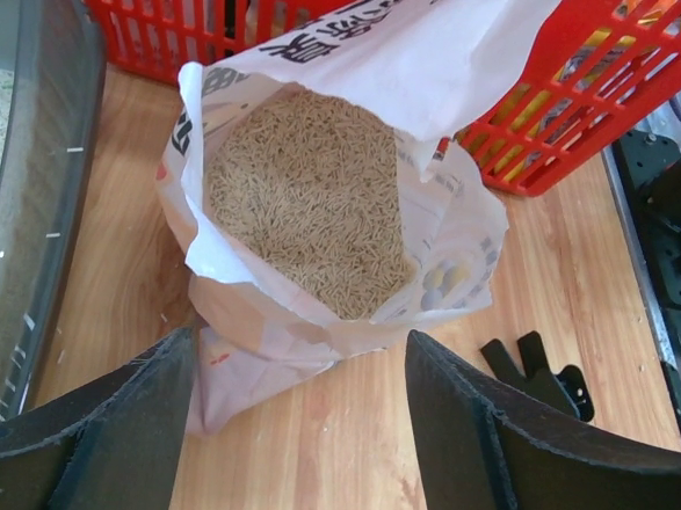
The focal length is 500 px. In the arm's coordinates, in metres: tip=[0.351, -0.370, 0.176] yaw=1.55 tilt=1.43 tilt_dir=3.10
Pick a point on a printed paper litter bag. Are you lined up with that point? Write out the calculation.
Printed paper litter bag: pixel (419, 58)
Where the gripper would land if lowered straight down: (259, 455)
Offset right in the image ≈ 0.023 m
Offset up in the image ≈ 0.055 m
Image right, in the arm's axes = (cos(yaw), sin(yaw)) = (cos(1.55), sin(1.55)) = (0.021, 1.000)
Image up, in the arm's axes = (-sin(yaw), cos(yaw)) = (-1.000, 0.021)
Move = offset right × image right + offset up × image up = 0.023 × (0.021, 1.000) + 0.055 × (-1.000, 0.021) = (-0.055, 0.024) m
Target = tip + move = (0.351, -0.370) + (-0.055, 0.024) = (0.296, -0.346) m
Distance to move = √((-0.055)² + 0.024²) = 0.060 m
Lined up (within 0.02 m)? 0.060 ≥ 0.02, so no
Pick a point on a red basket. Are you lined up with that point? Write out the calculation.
Red basket: pixel (621, 52)
Where the gripper would land if lowered straight down: (259, 455)
Offset right in the image ≈ 0.195 m
Offset up in the image ≈ 0.209 m
Image right, in the arm's axes = (cos(yaw), sin(yaw)) = (cos(1.55), sin(1.55)) = (0.021, 1.000)
Image up, in the arm's axes = (-sin(yaw), cos(yaw)) = (-1.000, 0.021)
Move = offset right × image right + offset up × image up = 0.195 × (0.021, 1.000) + 0.209 × (-1.000, 0.021) = (-0.205, 0.199) m
Target = tip + move = (0.351, -0.370) + (-0.205, 0.199) = (0.146, -0.171) m
Distance to move = √((-0.205)² + 0.199²) = 0.286 m
Lined up (within 0.02 m)? 0.286 ≥ 0.02, so no
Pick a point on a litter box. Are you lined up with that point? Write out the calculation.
Litter box: pixel (29, 37)
Where the gripper would land if lowered straight down: (259, 455)
Offset right in the image ≈ -0.139 m
Offset up in the image ≈ 0.183 m
Image right, in the arm's axes = (cos(yaw), sin(yaw)) = (cos(1.55), sin(1.55)) = (0.021, 1.000)
Image up, in the arm's axes = (-sin(yaw), cos(yaw)) = (-1.000, 0.021)
Move = offset right × image right + offset up × image up = -0.139 × (0.021, 1.000) + 0.183 × (-1.000, 0.021) = (-0.186, -0.135) m
Target = tip + move = (0.351, -0.370) + (-0.186, -0.135) = (0.165, -0.505) m
Distance to move = √((-0.186)² + (-0.135)²) = 0.230 m
Lined up (within 0.02 m)? 0.230 ≥ 0.02, so no
